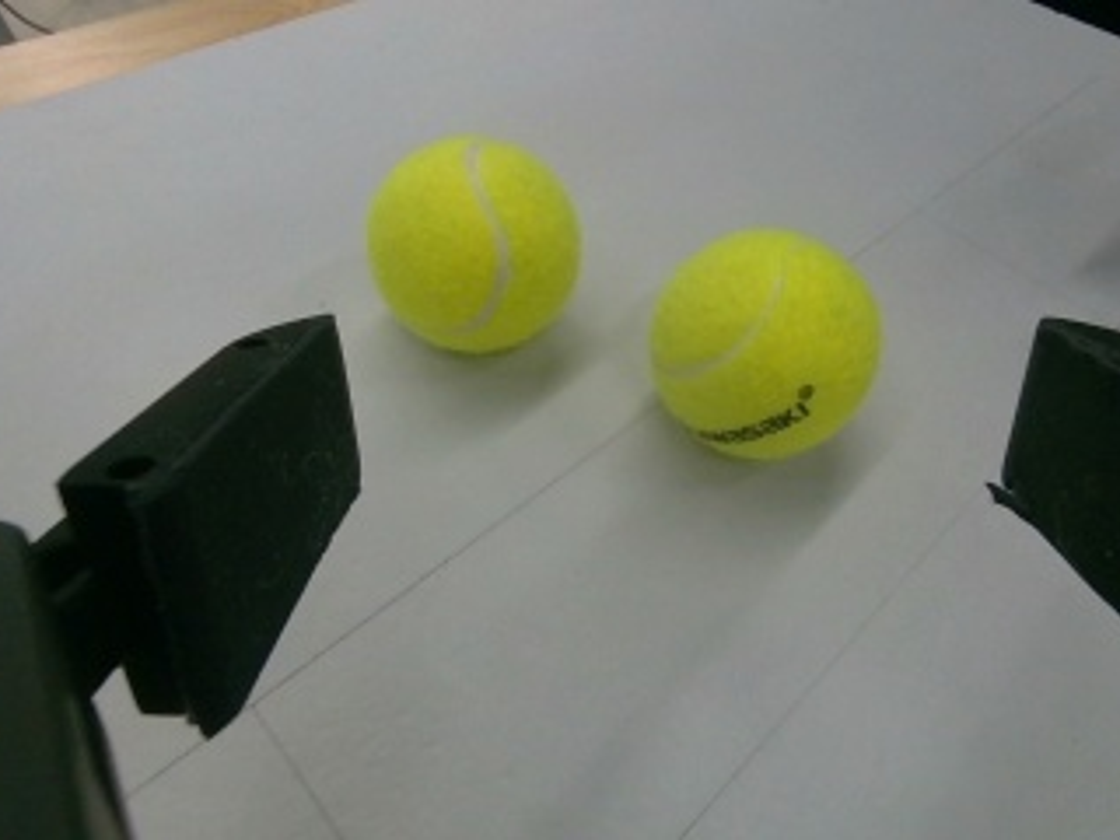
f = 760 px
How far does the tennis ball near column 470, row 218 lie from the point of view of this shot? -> approximately 21.1cm
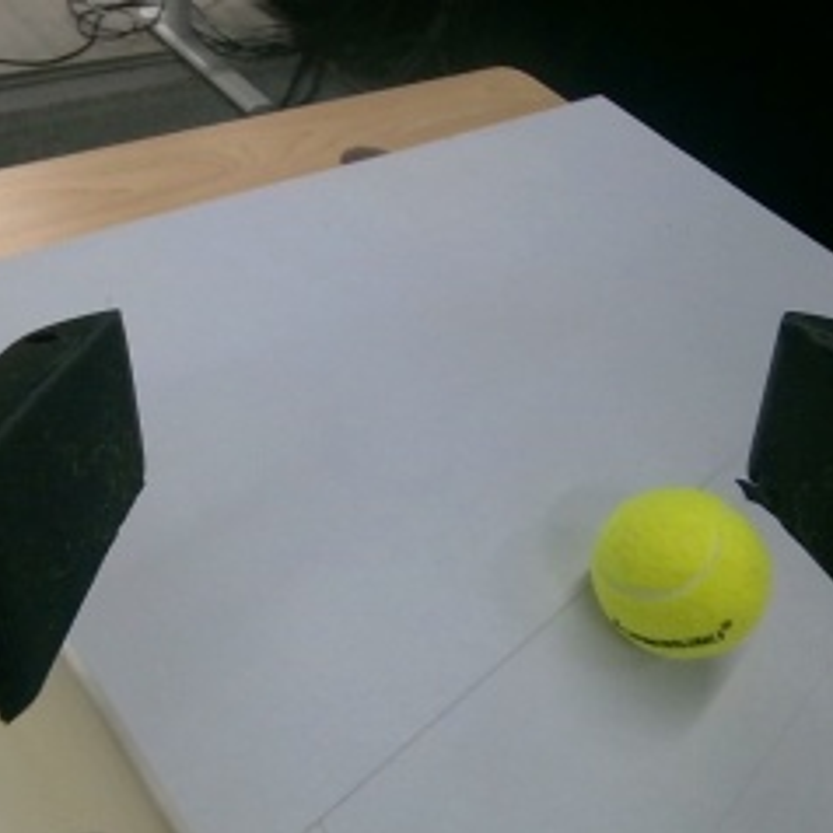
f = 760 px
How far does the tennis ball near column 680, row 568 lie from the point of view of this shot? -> approximately 27.4cm
